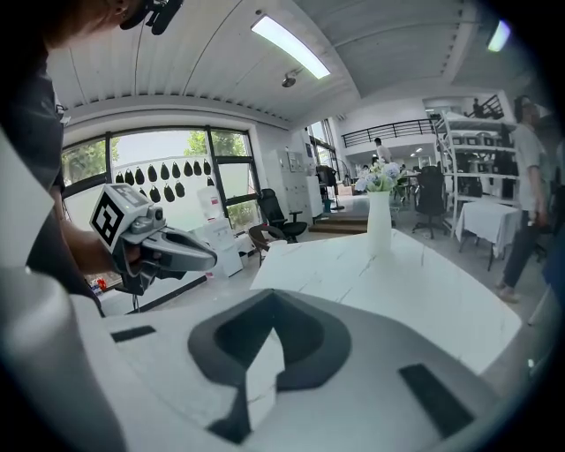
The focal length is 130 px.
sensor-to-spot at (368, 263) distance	0.40 meters
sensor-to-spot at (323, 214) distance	3.49 meters
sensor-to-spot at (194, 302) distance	1.41 meters
